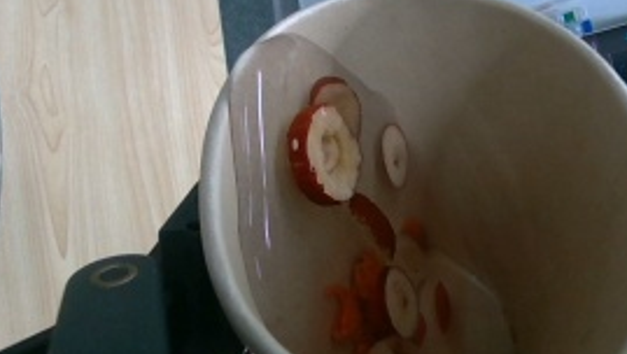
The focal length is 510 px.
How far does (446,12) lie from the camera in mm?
91

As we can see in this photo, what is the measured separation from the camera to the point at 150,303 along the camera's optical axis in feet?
0.21

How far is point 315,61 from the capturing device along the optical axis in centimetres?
9.3

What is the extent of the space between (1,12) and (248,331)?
0.37m

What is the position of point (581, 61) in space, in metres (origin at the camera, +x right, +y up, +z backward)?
(0.046, 0.020, -0.080)

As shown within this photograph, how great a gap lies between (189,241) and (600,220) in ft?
0.22

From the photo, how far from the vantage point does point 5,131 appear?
1.125ft

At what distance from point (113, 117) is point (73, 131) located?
0.116ft

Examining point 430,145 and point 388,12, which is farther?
point 430,145

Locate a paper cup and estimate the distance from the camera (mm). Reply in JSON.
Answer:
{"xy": [439, 203], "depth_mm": 123}

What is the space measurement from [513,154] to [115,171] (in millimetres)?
357

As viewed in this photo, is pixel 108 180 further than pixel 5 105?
Yes

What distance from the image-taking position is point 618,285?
0.236 ft

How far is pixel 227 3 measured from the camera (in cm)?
152.6

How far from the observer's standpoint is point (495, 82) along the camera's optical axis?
9.7cm

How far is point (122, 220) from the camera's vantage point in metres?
0.40

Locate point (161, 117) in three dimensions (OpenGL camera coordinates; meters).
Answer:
(-0.128, 0.052, -0.449)

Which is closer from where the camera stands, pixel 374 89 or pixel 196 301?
pixel 196 301
